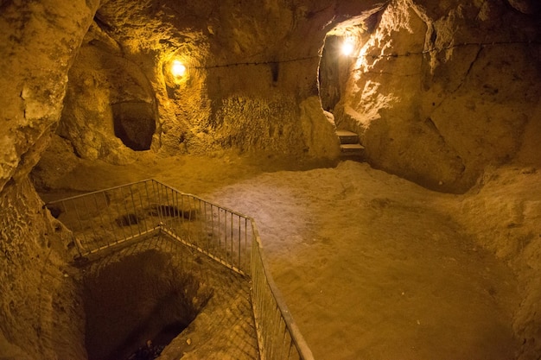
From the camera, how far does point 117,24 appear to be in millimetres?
7281

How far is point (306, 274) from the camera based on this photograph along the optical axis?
4.44 m

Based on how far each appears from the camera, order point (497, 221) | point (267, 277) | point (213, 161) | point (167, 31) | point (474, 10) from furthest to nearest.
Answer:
point (213, 161) → point (167, 31) → point (474, 10) → point (497, 221) → point (267, 277)

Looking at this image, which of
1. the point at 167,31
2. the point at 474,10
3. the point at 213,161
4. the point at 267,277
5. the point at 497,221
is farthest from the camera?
the point at 213,161

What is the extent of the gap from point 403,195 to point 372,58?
512 cm

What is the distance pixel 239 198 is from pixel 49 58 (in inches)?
182

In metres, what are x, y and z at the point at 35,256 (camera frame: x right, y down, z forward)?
(-3.64, 1.19, 4.25)

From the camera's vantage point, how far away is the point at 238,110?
9273 millimetres

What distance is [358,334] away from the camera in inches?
137

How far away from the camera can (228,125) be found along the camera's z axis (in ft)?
31.0

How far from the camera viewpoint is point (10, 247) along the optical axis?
3789 millimetres

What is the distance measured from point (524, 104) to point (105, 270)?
9.45m

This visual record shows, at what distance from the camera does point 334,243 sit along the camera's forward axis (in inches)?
204

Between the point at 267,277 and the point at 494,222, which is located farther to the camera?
the point at 494,222

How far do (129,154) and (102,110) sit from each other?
1.56 meters

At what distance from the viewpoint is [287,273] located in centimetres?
447

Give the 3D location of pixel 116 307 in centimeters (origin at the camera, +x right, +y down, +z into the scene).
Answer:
(-301, 250, 538)

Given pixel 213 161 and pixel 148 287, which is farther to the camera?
pixel 213 161

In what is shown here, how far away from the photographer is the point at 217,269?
15.5 feet

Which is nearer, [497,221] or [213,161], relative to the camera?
[497,221]

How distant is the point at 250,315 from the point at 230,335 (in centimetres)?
37

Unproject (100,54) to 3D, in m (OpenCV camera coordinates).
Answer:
(-5.00, -3.69, 8.11)

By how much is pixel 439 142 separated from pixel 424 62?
2294 mm
